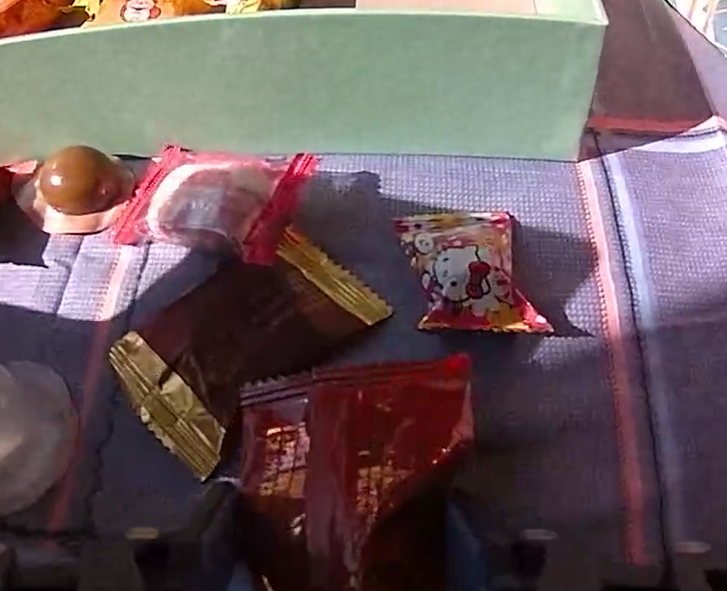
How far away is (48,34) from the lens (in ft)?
0.656

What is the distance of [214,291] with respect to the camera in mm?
197

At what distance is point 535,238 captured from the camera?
21.5cm

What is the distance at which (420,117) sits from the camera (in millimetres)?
225

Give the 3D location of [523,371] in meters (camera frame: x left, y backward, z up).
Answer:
(-0.044, -0.188, -0.020)

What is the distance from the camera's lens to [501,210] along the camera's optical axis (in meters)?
0.223

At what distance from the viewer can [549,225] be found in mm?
218

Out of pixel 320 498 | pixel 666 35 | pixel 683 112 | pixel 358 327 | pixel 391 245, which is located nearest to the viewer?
pixel 320 498

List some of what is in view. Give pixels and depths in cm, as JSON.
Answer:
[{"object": "cartoon-cat sweet", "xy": [471, 286], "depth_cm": 18.8}, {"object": "dark red foil packet", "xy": [358, 494], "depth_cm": 12.2}, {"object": "brown-and-gold packet", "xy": [244, 338], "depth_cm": 18.9}]

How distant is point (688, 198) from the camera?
22.5cm

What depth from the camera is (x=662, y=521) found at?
160mm

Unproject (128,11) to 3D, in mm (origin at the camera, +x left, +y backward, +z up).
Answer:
(91, -251, 112)

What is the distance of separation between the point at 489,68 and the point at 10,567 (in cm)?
18.6

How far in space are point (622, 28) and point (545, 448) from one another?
20.4cm

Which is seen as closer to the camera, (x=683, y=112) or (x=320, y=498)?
(x=320, y=498)

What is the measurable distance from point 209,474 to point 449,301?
7.8 centimetres

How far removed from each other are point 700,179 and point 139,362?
19.6 cm

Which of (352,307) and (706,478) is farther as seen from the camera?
(352,307)
